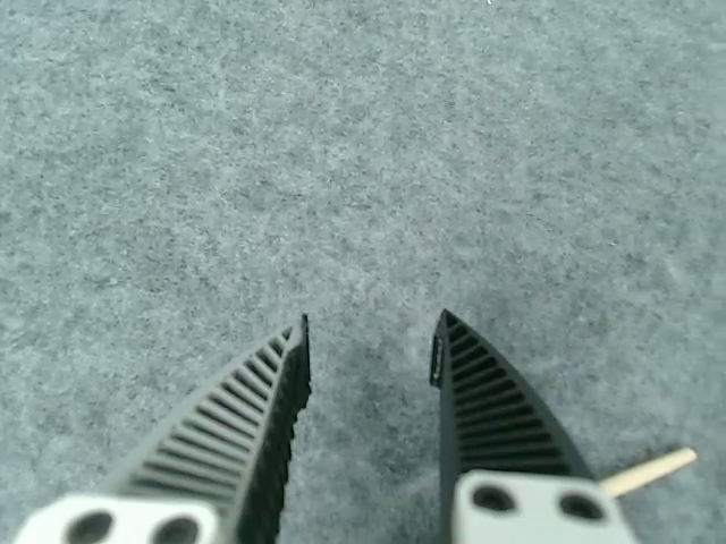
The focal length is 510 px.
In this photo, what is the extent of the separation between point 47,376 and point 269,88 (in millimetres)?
124

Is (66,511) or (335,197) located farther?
(335,197)

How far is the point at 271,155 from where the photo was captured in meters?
0.187

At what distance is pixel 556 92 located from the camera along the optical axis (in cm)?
21.7

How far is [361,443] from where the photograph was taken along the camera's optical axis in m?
0.160

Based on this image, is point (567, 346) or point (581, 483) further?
point (567, 346)

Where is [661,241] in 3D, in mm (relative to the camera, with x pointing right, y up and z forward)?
(117, 9, 196)

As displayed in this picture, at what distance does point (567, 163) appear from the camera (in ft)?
0.667

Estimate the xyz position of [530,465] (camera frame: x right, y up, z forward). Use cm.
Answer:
(2.9, -3.2, 8.3)

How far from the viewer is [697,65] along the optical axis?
228 millimetres

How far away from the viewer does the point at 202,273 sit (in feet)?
0.552

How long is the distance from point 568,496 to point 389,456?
0.301 feet

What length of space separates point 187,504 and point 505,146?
0.175 m

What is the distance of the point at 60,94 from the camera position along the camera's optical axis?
0.603 feet

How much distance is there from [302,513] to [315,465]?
0.045 ft

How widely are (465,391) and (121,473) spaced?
6.3 cm

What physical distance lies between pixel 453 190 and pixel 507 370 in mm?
101

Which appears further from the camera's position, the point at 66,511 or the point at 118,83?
the point at 118,83

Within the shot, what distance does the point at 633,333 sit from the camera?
179 mm

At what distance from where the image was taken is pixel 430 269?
0.181m

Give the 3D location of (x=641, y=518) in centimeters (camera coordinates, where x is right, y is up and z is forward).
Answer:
(8.8, -7.7, 15.7)
